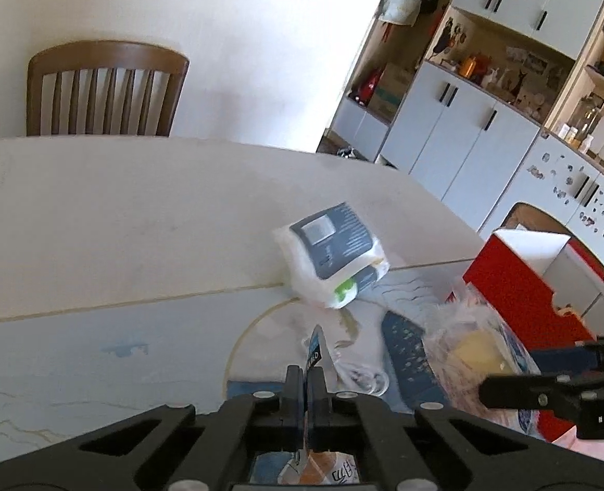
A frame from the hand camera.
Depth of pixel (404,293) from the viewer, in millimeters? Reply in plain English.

Along the camera's viewing axis, pixel (404,293) is 422 mm out.

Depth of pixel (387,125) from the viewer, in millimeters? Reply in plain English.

Along the camera's viewing axis, pixel (387,125) is 2766 mm out.

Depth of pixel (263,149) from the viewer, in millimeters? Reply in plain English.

Along the camera's viewing axis, pixel (263,149) is 604 mm out.

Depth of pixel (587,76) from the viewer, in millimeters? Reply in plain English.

Along the camera's viewing axis, pixel (587,76) is 1635 mm out.

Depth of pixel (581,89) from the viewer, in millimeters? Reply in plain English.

Along the camera's viewing axis, pixel (581,89) is 1700 mm out.

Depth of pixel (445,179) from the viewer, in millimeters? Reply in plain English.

Along the camera's viewing axis, pixel (445,179) is 2385 mm out.

